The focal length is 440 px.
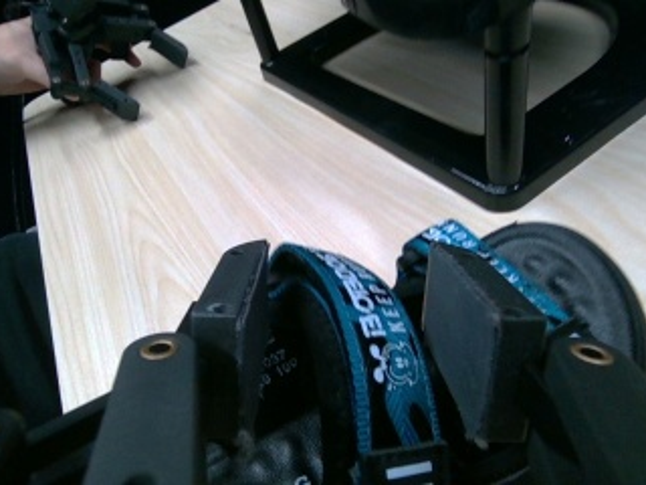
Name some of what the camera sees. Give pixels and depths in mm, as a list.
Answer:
- blue strap [362, 326]: 95 mm

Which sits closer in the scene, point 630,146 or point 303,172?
point 630,146

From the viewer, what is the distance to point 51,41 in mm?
375

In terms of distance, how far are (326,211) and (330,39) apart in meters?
0.205

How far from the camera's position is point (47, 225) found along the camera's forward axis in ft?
1.076

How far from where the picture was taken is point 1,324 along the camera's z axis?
338mm

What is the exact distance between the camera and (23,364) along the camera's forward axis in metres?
0.321

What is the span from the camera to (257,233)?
0.253 m

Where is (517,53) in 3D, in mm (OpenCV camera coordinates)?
(74, -72, 169)

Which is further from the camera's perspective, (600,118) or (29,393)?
(29,393)

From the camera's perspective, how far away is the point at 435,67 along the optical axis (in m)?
0.317

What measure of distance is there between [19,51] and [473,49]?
0.396 metres

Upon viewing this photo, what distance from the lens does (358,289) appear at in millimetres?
103

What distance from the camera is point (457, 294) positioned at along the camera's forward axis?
0.084 metres

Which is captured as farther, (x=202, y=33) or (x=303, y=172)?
(x=202, y=33)

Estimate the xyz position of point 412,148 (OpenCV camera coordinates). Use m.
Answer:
(0.050, -0.053, 0.250)

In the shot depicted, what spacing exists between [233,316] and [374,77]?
301 millimetres

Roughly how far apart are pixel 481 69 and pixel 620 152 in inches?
4.42
